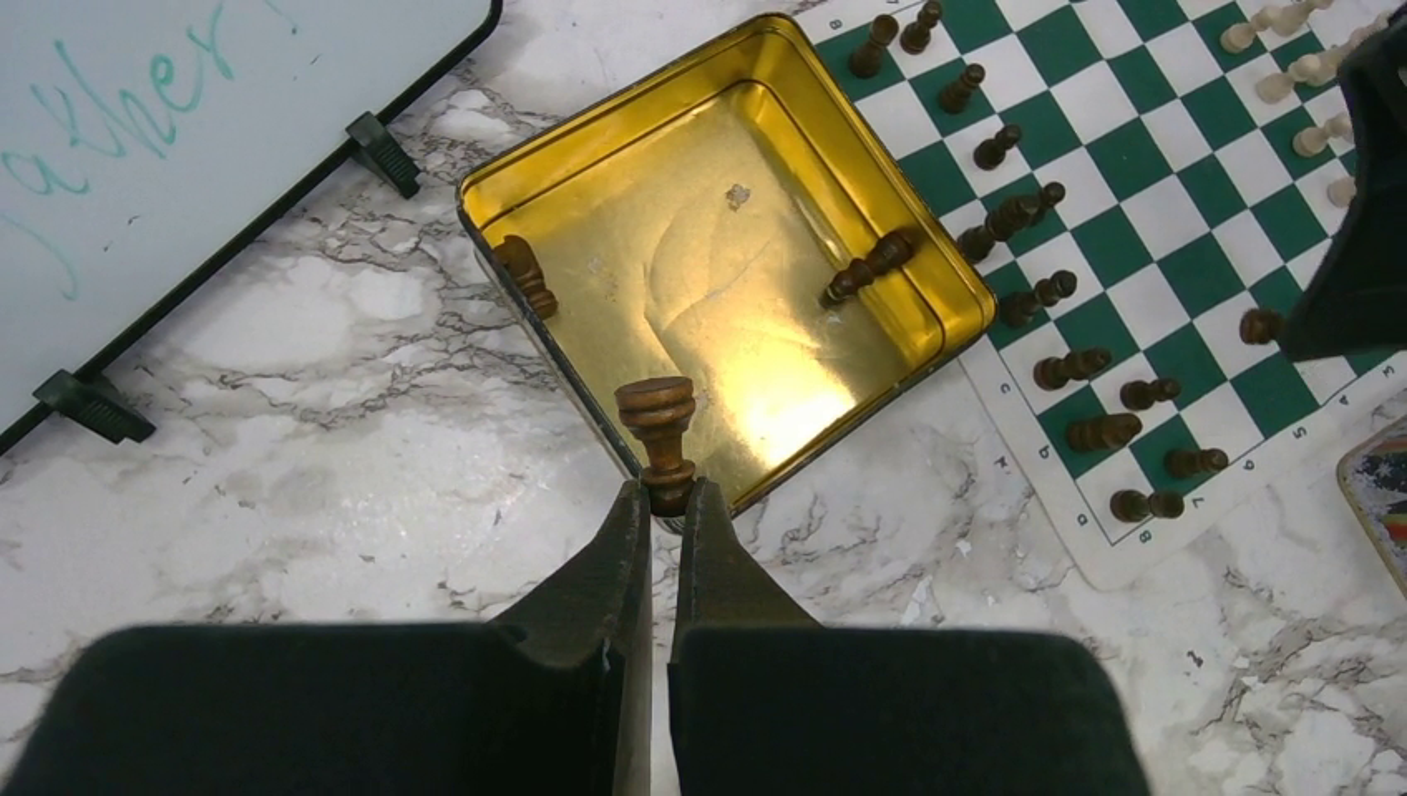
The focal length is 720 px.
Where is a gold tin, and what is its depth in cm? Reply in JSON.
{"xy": [696, 199], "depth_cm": 34.8}
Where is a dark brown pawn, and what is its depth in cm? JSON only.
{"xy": [652, 402], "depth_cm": 13.7}
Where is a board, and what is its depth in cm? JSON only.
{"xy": [1188, 228], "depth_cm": 39.2}
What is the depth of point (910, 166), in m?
0.372
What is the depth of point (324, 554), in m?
0.300
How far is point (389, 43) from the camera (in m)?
0.298
